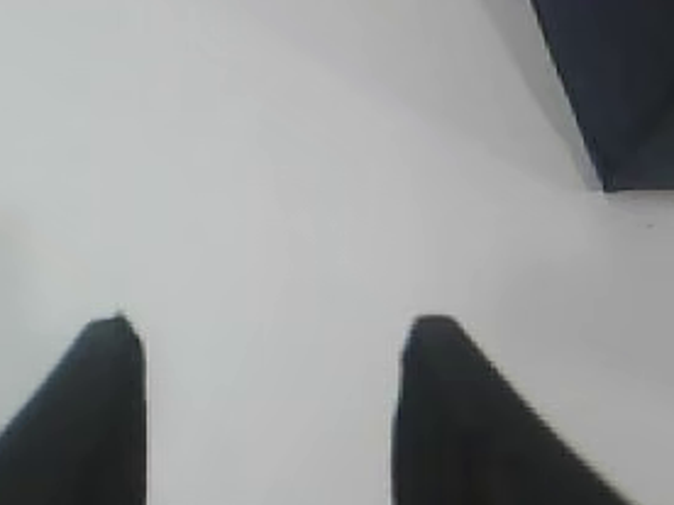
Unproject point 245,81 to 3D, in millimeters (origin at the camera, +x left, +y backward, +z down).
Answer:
(35, -460, -66)

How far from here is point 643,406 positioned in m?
0.409

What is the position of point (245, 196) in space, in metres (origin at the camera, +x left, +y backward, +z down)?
(0.033, -0.438, -0.020)

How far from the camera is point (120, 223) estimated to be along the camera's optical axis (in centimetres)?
43.1

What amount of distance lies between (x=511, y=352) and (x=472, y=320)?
1.6 cm

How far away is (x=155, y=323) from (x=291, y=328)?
0.047 metres

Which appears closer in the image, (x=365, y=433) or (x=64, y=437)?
(x=64, y=437)

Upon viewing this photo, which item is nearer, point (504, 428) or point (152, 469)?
point (504, 428)

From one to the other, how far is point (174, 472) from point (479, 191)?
0.482ft

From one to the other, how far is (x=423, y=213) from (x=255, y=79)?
0.279 feet

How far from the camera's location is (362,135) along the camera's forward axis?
45.2 centimetres

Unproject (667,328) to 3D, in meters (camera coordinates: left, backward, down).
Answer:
(-0.110, -0.422, 0.024)

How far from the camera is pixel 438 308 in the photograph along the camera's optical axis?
16.59 inches

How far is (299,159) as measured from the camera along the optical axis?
1.462 feet

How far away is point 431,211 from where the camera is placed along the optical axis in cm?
43.8

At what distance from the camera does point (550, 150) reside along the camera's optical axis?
452 mm

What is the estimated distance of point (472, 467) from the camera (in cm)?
9.1

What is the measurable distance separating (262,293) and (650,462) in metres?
0.135

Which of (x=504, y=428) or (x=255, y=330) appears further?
(x=255, y=330)

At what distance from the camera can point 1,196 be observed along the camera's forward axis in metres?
0.433

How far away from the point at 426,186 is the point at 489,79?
5.5cm
